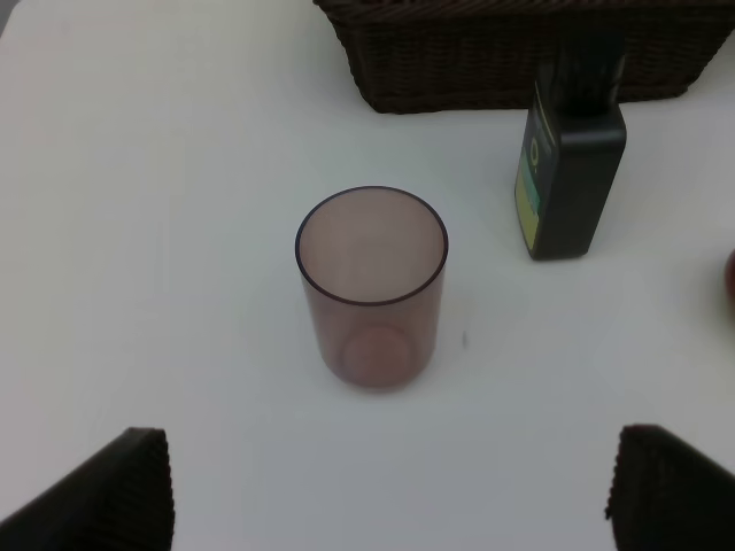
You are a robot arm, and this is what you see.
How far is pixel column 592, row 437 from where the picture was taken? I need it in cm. I'd say 37.6 cm.
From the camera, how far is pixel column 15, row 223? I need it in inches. The camera is 17.6 in from pixel column 15, row 223.
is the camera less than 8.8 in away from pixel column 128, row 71 No.
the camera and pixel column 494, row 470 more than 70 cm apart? No.
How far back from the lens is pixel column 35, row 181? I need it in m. Estimated at 0.469 m.
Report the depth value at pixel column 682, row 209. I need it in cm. That's 47.0 cm.
